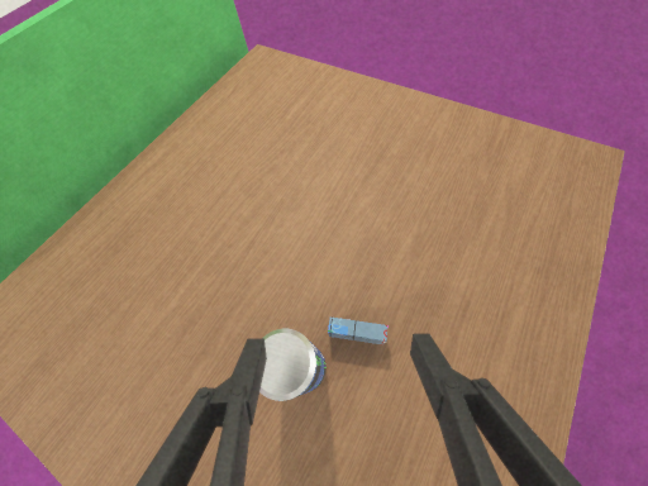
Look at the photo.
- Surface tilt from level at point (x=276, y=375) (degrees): 0
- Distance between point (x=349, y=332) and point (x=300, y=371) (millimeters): 113
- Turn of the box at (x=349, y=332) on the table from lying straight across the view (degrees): 9
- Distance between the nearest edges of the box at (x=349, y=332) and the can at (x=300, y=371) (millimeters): 21
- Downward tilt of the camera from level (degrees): 64
